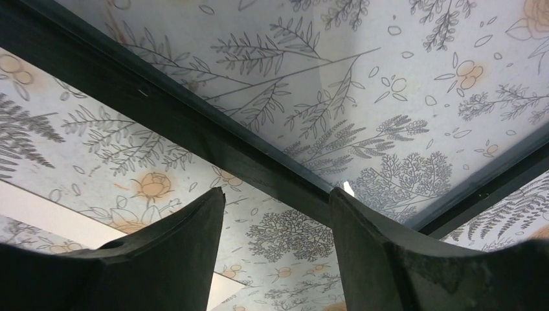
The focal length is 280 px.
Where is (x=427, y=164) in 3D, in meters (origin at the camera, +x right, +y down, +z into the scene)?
(0.101, 0.004, 0.187)

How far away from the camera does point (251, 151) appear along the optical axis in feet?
0.51

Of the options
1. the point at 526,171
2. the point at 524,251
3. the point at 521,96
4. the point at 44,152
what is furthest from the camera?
the point at 526,171

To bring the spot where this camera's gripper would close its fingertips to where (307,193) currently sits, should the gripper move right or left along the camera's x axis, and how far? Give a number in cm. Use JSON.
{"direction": "right", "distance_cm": 2.0}

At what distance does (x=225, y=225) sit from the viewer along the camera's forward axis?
0.19 meters

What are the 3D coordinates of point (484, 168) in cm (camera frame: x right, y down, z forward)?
(14.8, 0.7, 19.7)

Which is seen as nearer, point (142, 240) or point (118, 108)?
point (142, 240)

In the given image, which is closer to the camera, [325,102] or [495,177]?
[325,102]

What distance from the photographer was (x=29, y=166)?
145 millimetres

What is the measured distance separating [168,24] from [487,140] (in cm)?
20.0

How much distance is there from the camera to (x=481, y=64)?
14.8 cm

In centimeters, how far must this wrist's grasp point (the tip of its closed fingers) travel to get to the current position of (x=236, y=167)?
2.7

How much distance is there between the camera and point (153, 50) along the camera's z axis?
121mm

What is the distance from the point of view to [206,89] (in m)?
0.14

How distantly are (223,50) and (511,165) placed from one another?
20.8 centimetres

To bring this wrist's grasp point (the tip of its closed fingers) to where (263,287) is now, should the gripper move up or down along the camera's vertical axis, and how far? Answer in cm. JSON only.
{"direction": "down", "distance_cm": 9.6}

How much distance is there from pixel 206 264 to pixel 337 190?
0.07 m

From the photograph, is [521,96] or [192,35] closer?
[192,35]

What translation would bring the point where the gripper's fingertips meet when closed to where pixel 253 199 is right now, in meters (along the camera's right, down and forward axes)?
(-0.015, 0.008, 0.033)

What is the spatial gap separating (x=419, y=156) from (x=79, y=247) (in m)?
0.23

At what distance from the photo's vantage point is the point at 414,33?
133 mm

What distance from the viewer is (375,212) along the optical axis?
4.13 inches

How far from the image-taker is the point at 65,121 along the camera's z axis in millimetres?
134

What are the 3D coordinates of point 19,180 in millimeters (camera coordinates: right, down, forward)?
(-139, 12, 149)

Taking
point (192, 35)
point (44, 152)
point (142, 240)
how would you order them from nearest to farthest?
point (142, 240) → point (192, 35) → point (44, 152)

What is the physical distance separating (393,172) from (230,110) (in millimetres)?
115

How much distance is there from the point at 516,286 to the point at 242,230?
17.6 centimetres
